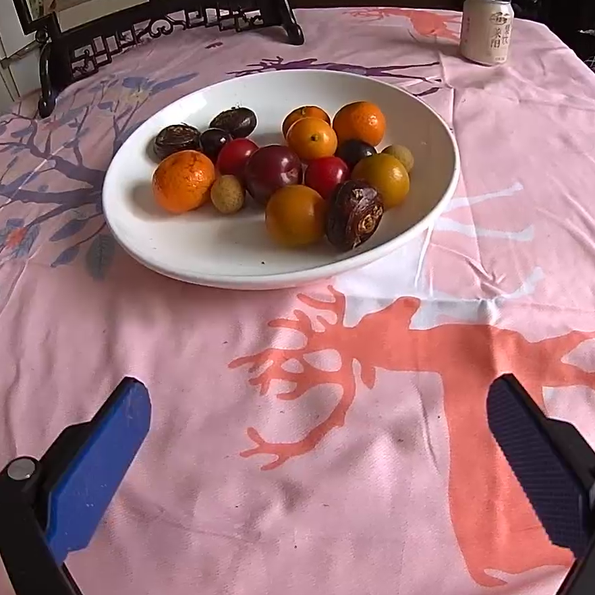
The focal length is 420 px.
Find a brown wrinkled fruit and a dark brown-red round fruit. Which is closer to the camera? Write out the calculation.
Brown wrinkled fruit: pixel (355, 210), depth ≈ 22.8 cm
Dark brown-red round fruit: pixel (272, 168), depth ≈ 26.0 cm
Comparison: 22.8 < 26.0
Closer: brown wrinkled fruit
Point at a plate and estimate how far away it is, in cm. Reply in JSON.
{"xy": [201, 247], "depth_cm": 25.9}
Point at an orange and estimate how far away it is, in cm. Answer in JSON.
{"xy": [183, 180], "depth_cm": 26.1}
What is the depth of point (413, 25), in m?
0.554
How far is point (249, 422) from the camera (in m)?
0.190
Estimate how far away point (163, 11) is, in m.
0.488
